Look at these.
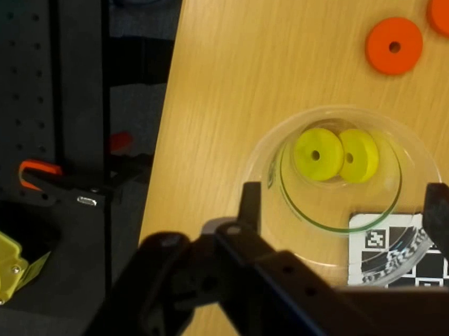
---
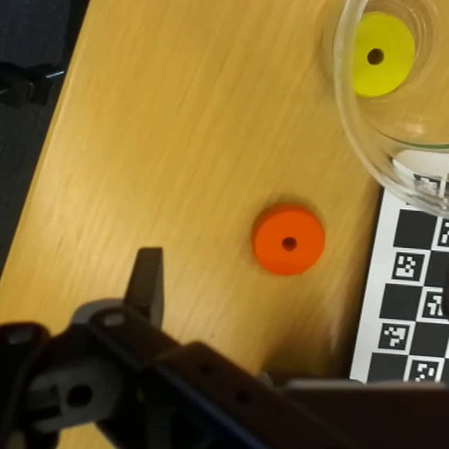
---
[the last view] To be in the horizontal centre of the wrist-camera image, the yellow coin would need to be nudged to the left.
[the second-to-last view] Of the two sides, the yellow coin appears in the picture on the right.
